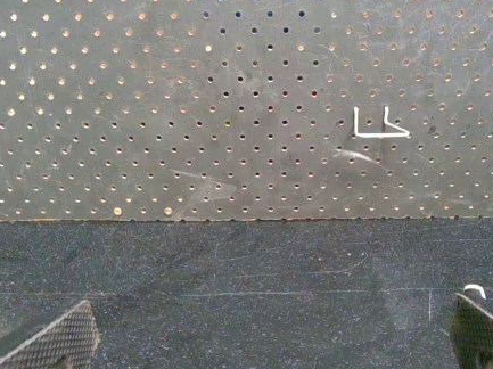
**Question:** If the robot was trying to centre the pegboard seen at (121,100), did its aim overshoot to the right?
**Answer:** Yes.

**Question:** Tapping the pegboard seen at (121,100) on its right edge sends it which way, toward the centre or away from the centre of the image?
**Answer:** Away from the centre.

